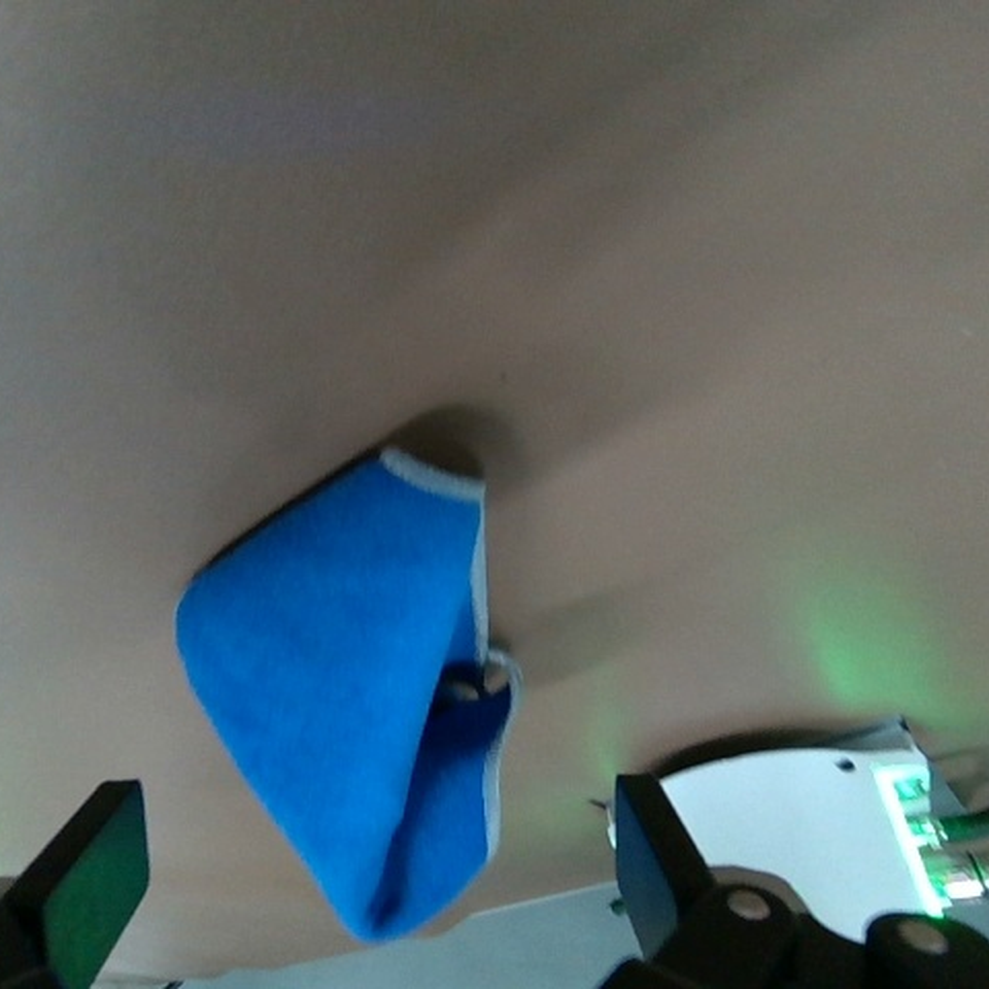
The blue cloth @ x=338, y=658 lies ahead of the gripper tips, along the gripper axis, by 10 cm.
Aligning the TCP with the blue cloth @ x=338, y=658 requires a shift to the left.
